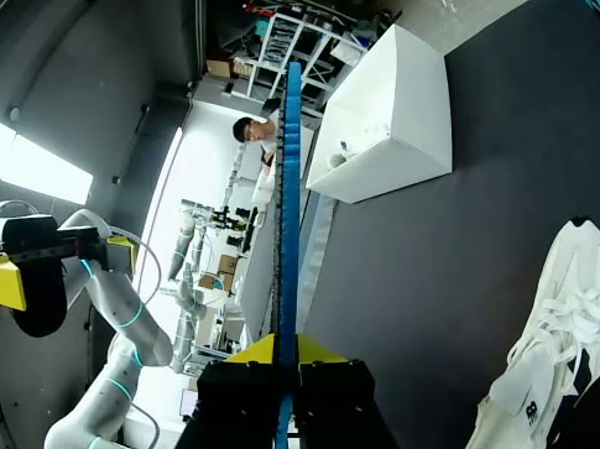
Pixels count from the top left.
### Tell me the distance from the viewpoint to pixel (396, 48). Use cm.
approx. 37.2 centimetres

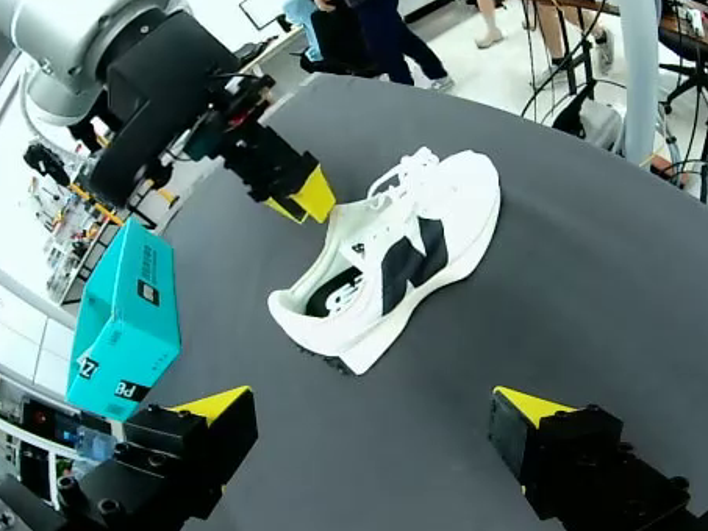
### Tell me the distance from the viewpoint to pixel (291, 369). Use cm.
approx. 39.4 centimetres

